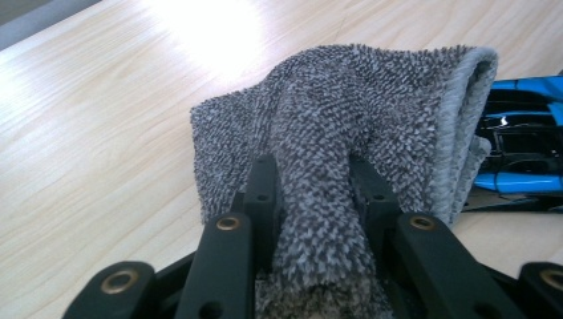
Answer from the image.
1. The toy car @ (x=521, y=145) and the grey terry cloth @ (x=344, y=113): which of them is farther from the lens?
the toy car
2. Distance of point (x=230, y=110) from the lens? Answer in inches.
5.5 inches
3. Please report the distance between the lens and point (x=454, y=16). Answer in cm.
20.6 centimeters
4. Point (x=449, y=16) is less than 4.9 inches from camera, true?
no
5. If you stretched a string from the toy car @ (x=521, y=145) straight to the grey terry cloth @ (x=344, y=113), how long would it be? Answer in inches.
3.5 inches
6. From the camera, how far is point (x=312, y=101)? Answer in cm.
9.4 centimeters
